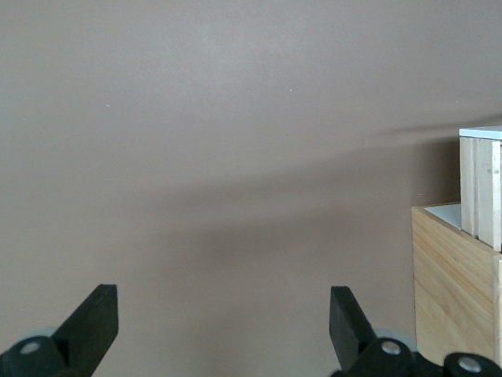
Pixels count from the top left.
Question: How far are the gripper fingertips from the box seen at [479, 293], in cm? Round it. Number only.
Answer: 39

